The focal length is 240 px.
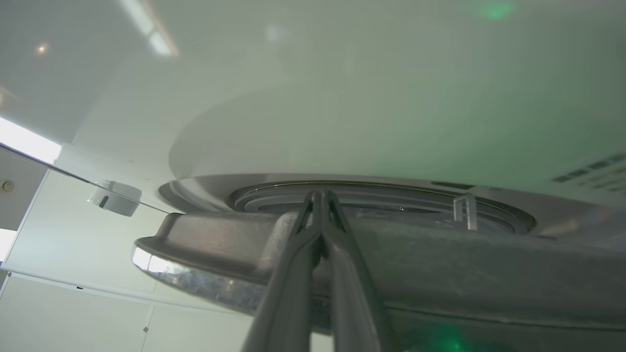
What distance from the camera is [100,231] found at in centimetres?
93.8

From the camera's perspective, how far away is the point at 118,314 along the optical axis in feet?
2.877

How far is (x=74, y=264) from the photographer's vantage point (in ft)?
2.956

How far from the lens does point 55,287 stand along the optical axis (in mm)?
871

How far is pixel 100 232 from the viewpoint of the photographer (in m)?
0.937
